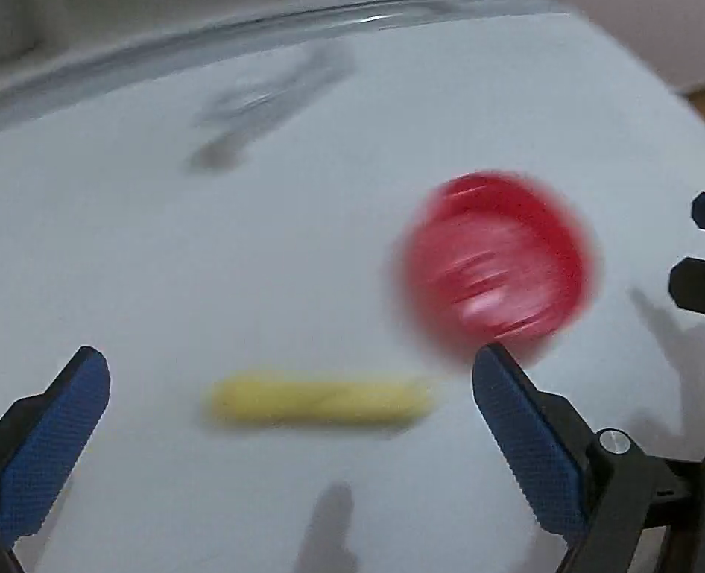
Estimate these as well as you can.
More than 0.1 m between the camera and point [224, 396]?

yes

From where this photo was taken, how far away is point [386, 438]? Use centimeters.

Point [386, 438] has a depth from the camera of 16.7 cm.

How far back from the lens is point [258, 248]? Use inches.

From the lens, point [258, 248] is about 7.9 in away.

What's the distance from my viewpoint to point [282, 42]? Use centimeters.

In this image, the depth of point [282, 42] is roughly 28.3 cm.

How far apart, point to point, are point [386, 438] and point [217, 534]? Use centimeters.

The straight-line distance between point [386, 438] and point [217, 534] is 7.1 cm.

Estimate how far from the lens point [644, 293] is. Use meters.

Point [644, 293] sits 0.215 m from the camera.

